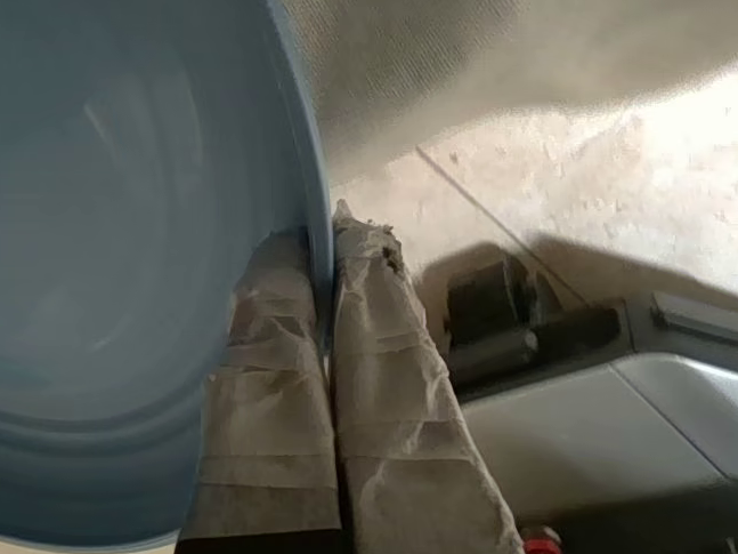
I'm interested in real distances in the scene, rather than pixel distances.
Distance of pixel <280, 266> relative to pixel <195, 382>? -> It's about 5.6 cm.
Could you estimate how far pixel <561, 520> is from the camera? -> I'd estimate 48.5 cm.
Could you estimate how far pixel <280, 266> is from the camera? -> It's roughly 11.6 cm from the lens.
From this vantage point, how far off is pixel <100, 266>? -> About 16.1 cm.
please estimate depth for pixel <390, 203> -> Somewhere near 67.2 cm.
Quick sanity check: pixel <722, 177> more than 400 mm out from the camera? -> Yes.
